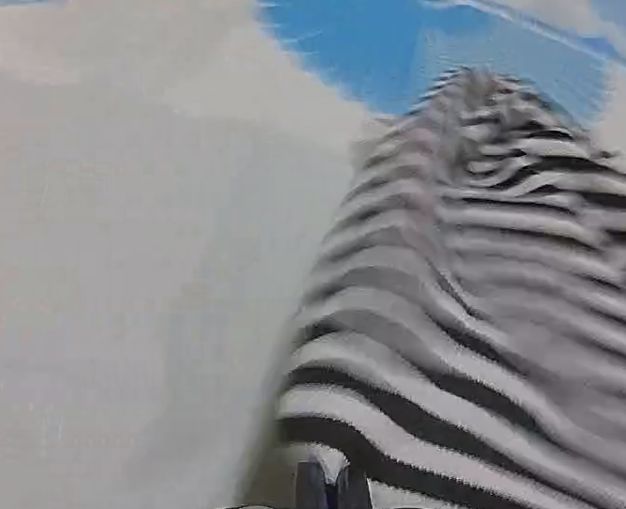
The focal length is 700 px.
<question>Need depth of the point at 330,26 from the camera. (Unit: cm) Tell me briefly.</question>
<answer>The point at 330,26 appears at a camera distance of 42.3 cm.</answer>
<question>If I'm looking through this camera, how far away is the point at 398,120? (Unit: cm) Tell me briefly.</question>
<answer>Measured from the camera, the point at 398,120 is 38.4 cm away.</answer>
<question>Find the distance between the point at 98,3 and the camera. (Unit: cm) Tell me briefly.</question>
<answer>The depth of the point at 98,3 is 38.5 cm.</answer>
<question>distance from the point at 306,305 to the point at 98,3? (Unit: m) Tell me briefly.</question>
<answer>Taking depth into account, the point at 306,305 and the point at 98,3 are 0.234 m apart.</answer>
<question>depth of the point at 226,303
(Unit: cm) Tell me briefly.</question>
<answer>From the lens, the point at 226,303 is about 29.3 cm away.</answer>
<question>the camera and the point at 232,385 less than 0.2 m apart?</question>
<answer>No.</answer>
